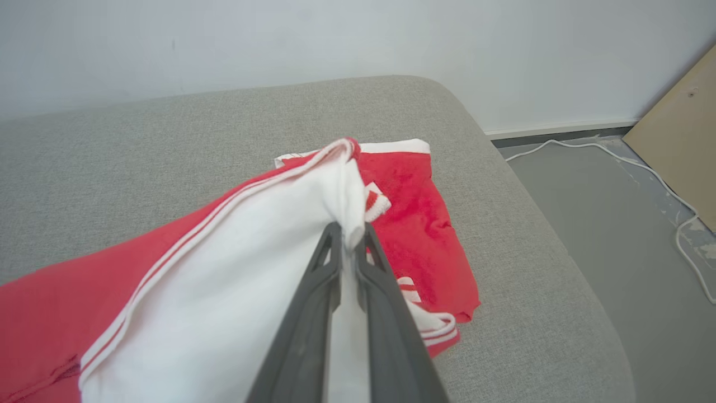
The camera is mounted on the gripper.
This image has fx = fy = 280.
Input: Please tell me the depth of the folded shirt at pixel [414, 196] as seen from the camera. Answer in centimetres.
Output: 24.6cm
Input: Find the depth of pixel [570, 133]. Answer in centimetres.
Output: 82.2cm
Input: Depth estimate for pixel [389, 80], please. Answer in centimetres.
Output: 43.4cm
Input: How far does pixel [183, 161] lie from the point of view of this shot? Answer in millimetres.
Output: 284mm
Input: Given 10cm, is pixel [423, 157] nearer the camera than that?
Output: no
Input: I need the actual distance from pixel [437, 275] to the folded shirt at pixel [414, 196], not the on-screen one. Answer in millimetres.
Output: 72mm
